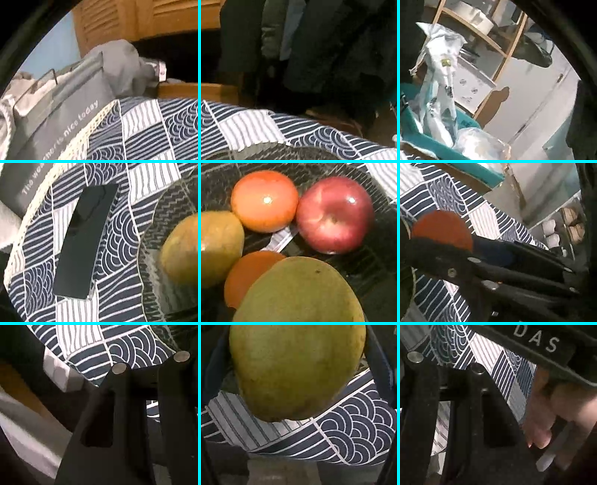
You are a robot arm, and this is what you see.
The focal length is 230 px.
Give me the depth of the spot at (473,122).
51.0cm
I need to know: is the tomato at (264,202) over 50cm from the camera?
no
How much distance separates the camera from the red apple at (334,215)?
18.9cm
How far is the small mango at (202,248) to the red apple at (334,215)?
11.0cm
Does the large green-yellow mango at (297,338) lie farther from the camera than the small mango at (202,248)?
no
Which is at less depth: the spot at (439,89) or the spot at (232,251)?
the spot at (232,251)
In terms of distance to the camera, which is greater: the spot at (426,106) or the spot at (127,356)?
the spot at (426,106)
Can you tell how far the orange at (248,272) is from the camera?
16.4cm
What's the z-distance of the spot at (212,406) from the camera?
15.1cm
